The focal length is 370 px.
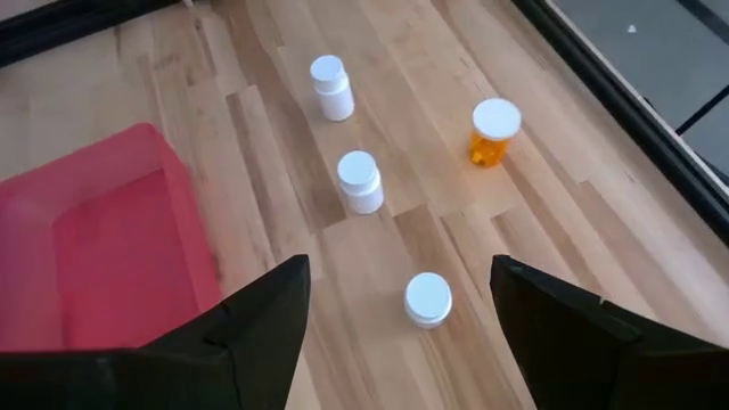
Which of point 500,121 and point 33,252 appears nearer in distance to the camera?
point 500,121

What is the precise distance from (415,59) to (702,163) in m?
0.330

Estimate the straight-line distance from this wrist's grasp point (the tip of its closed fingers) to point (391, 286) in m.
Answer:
0.264

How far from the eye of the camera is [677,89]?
138.9 centimetres

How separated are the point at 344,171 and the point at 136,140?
0.246 metres

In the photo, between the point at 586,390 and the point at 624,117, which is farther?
the point at 624,117

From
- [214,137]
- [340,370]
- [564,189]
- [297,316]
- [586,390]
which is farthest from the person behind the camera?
[214,137]

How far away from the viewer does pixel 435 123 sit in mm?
435

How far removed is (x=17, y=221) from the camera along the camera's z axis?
39.6 centimetres

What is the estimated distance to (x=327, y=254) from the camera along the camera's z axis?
0.386 m

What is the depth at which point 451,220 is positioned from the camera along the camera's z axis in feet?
1.267

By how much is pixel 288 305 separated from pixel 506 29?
0.507 m

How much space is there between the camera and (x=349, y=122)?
1.472 feet

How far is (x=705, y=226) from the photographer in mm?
354

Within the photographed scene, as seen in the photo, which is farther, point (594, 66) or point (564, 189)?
point (594, 66)

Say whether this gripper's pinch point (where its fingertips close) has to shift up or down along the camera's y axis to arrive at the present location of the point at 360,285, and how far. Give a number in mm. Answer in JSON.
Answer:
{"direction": "down", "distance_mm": 62}

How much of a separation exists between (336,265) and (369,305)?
53mm

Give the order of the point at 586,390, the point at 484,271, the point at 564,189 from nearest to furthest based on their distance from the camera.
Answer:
the point at 586,390 < the point at 484,271 < the point at 564,189

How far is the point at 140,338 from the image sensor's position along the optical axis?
1.213 ft

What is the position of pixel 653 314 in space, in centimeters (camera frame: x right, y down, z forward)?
(25.3, 9.9, 33.0)

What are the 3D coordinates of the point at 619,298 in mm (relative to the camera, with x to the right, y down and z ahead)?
(228, 87, 338)

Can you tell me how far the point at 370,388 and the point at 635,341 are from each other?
12.18 inches

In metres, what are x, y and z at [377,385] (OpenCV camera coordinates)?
(0.005, 0.163, 0.332)

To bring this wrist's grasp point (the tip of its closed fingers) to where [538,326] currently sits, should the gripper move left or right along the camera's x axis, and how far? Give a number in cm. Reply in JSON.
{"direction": "right", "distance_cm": 2.7}

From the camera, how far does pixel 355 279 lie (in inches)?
14.65

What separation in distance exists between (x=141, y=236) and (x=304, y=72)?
282mm

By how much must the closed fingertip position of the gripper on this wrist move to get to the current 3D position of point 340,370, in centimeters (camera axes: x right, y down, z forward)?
(-4.0, 13.4, 23.1)
